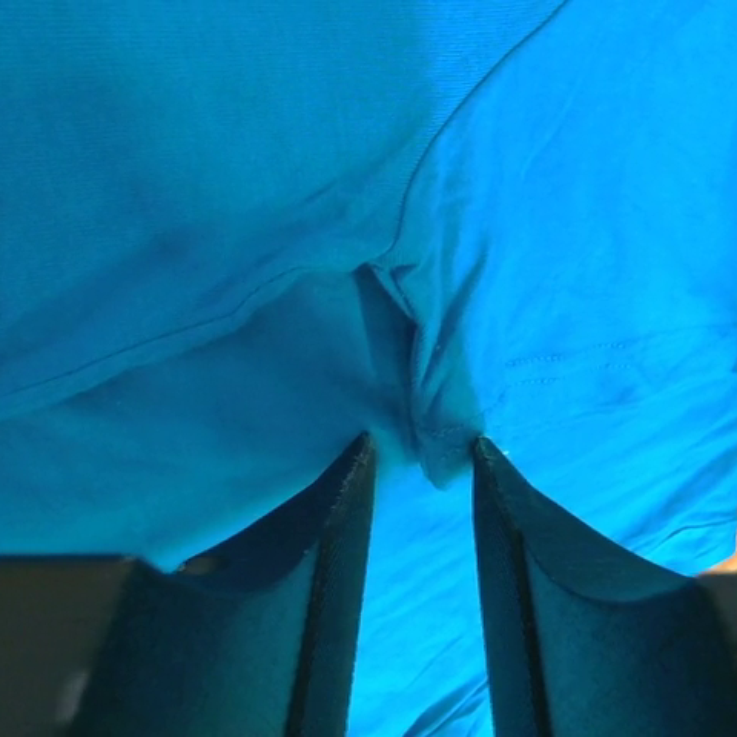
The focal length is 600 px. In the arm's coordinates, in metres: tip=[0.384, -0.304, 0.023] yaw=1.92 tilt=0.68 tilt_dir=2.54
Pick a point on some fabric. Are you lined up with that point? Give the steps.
Fabric: pixel (237, 237)
Where the gripper would land if lowered vertically: (411, 445)
Error right in the image ≈ -0.038 m
Error up in the image ≈ 0.061 m
Image right, in the arm's axes = (cos(yaw), sin(yaw)) = (cos(1.92), sin(1.92)) = (-0.342, 0.940)
Image up, in the arm's axes = (-sin(yaw), cos(yaw)) = (-0.940, -0.342)
Move = error right × image right + error up × image up = -0.038 × (-0.342, 0.940) + 0.061 × (-0.940, -0.342) = (-0.044, -0.057) m
Target = tip + move = (0.384, -0.304) + (-0.044, -0.057) = (0.340, -0.361) m
Distance to move = √((-0.044)² + (-0.057)²) = 0.072 m
Lined up (within 0.02 m)? 0.072 ≥ 0.02, so no
